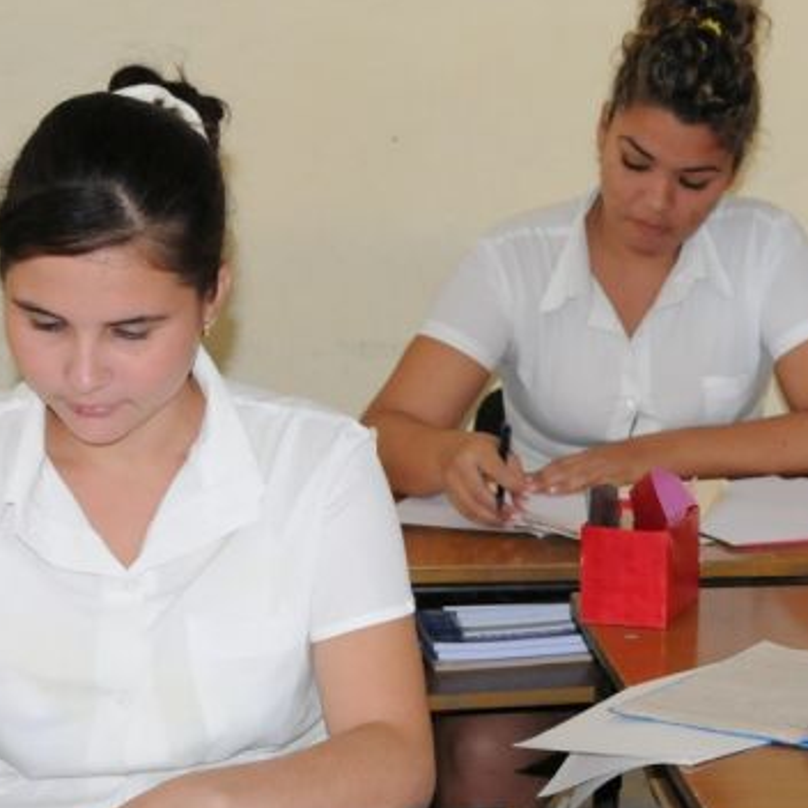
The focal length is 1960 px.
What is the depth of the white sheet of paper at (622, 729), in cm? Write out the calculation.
Edge pixels: (534, 735), (762, 745)
Physical size ≈ 22.4 cm
Size in the image = √((762 - 534)² + (745 - 735)²) = 228 px
Distance = focal length · physical size / size in the image = 1960 · 22.4 / 228 = 192.6 cm
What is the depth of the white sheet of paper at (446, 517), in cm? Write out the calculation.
Edge pixels: (400, 520), (586, 516)
Physical size ≈ 26.3 cm
Size in the image = √((586 - 400)² + (520 - 516)²) = 186 px
Distance = focal length · physical size / size in the image = 1960 · 26.3 / 186 = 277.1 cm
